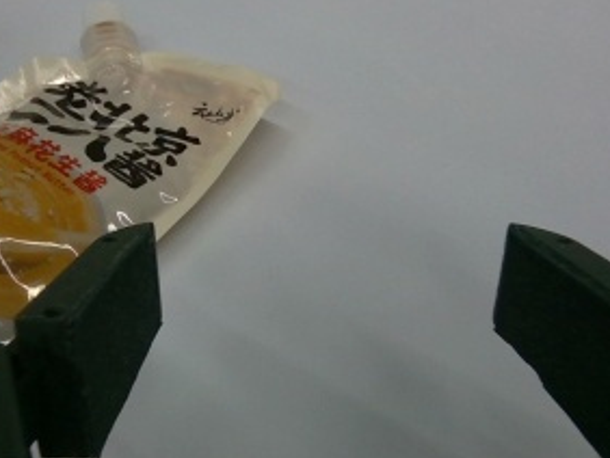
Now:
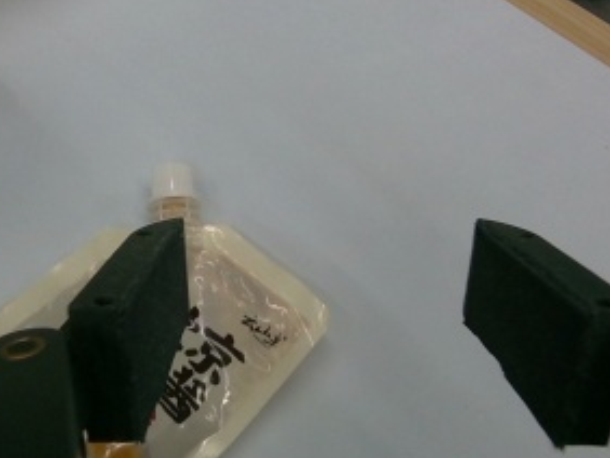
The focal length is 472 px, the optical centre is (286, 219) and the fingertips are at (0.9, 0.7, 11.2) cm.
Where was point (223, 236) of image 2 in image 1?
[163, 57]
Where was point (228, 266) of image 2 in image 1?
[171, 74]
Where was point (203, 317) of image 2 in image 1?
[152, 120]
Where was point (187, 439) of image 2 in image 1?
[145, 204]
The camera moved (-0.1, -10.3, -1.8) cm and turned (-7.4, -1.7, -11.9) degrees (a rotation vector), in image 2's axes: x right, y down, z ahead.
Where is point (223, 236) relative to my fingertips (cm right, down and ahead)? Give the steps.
Match in image 1: (163, 57)
Lens distortion: small
Without the rotation = (163, 57) rotated by (7.4, 1.7, 11.9) degrees = (215, -35)
Parallax in y = -35 - 236 = -271 px
Pixels from centre = -35 - 219 = -254 px
Depth = (focal length * move down - pixels from centre * move ahead) / parallax = (472 * (-10.3) - (-254) * (-1.8)) / (-271) = (-4861.6 - 457.2) / (-271) = -5318.8 / (-271) = 19.6 cm
Right of the camera = (x - centre x) * depth / focal length = (223 - 286) * 19.6 / 472 = -2.6 cm
Down from the camera = (y - centre y) * depth / focal length = (236 - 219) * 19.6 / 472 = 0.7 cm
From the fingertips = (right, down, depth) - fingertips = (-2.6, 0.7, 19.6) - (0.9, 0.7, 11.2) = (-3.5, 0.0, 8.4) cm
Between the fingers? no
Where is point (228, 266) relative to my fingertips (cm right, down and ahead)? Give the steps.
Match in image 1: (171, 74)
Lens distortion: small
Without the rotation = (171, 74) rotated by (7.4, 1.7, 11.9) degrees = (220, -15)
Parallax in y = -15 - 266 = -281 px
Pixels from centre = -15 - 219 = -234 px
Depth = (focal length * move down - pixels from centre * move ahead) / parallax = (472 * (-10.3) - (-234) * (-1.8)) / (-281) = (-4861.6 - 421.2) / (-281) = -5282.8 / (-281) = 18.8 cm
Right of the camera = (x - centre x) * depth / focal length = (228 - 286) * 18.8 / 472 = -2.3 cm
Down from the camera = (y - centre y) * depth / focal length = (266 - 219) * 18.8 / 472 = 1.9 cm
From the fingertips = (right, down, depth) - fingertips = (-2.3, 1.9, 18.8) - (0.9, 0.7, 11.2) = (-3.2, 1.2, 7.6) cm
Between the fingers? no
